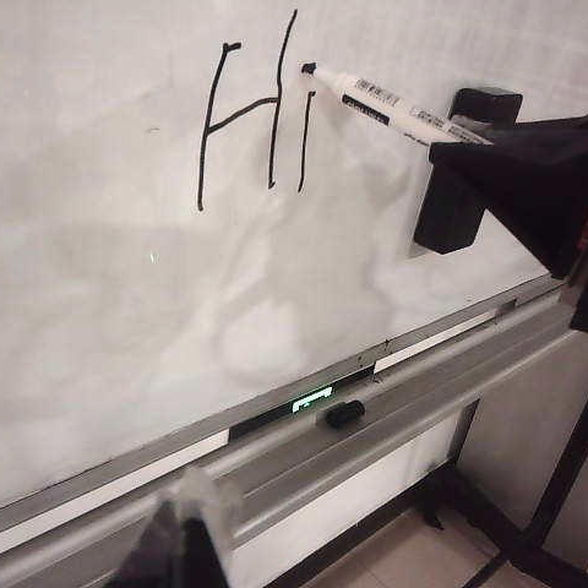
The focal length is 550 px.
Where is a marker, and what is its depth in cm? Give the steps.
Position in the image: (364, 97)
Endpoints: (303, 67), (455, 142)
Apparent span = √((455 − 303)² + (142 − 67)²) = 169 px
Physical span ≈ 9.3 cm
Depth = focal length × physical span / apparent span = 550 × 9.3 / 169 = 30.3 cm
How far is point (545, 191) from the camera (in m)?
0.241
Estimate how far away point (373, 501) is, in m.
1.478
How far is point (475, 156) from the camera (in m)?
0.259
